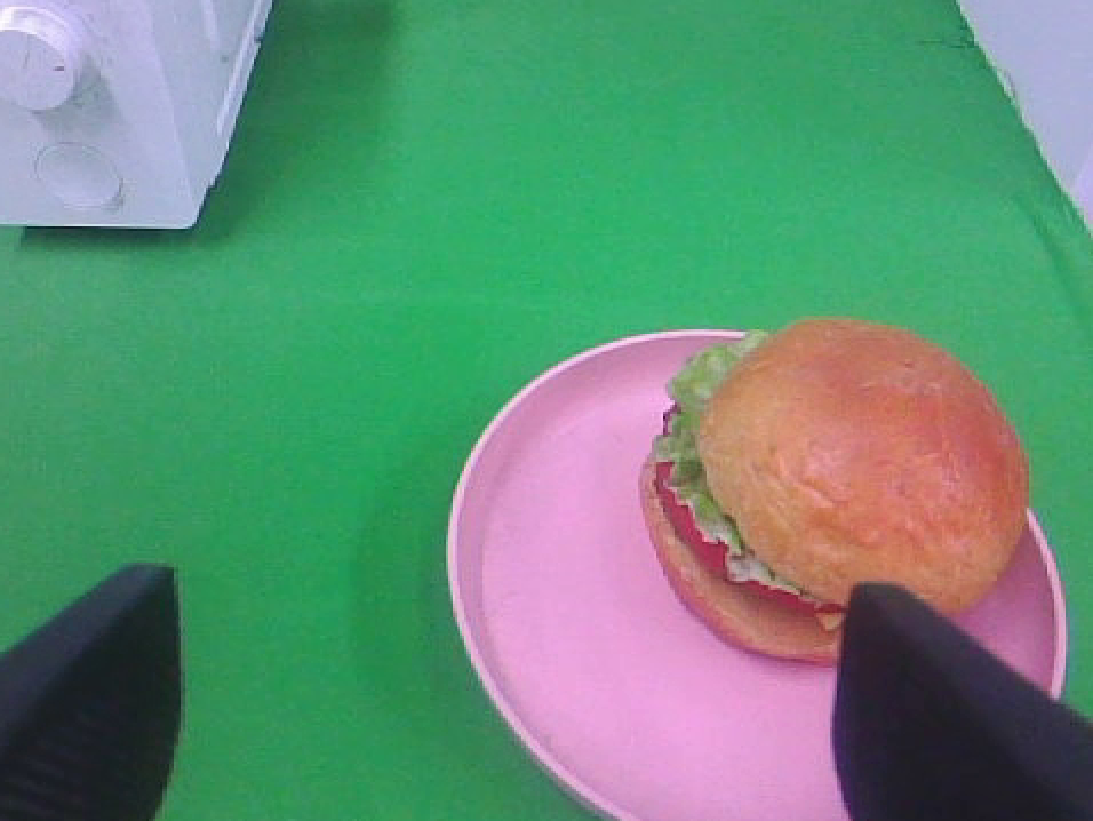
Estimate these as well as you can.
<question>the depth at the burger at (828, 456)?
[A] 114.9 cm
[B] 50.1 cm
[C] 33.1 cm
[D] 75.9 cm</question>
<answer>[C] 33.1 cm</answer>
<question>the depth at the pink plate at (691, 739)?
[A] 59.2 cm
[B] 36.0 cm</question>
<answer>[B] 36.0 cm</answer>
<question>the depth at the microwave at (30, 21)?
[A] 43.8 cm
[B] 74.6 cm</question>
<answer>[A] 43.8 cm</answer>
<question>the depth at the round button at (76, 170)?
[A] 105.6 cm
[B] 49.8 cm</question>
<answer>[B] 49.8 cm</answer>
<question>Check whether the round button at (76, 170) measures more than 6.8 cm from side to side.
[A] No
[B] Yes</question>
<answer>[A] No</answer>
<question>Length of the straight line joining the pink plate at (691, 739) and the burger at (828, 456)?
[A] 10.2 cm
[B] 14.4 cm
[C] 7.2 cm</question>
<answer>[A] 10.2 cm</answer>
